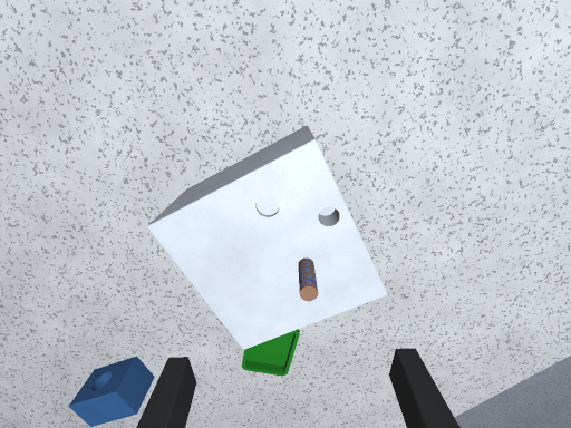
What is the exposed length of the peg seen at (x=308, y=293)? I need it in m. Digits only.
0.03

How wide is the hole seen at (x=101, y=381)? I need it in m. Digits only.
0.02

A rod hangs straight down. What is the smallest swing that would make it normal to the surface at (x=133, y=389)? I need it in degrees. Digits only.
90

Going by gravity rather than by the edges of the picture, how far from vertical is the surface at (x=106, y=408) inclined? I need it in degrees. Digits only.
90

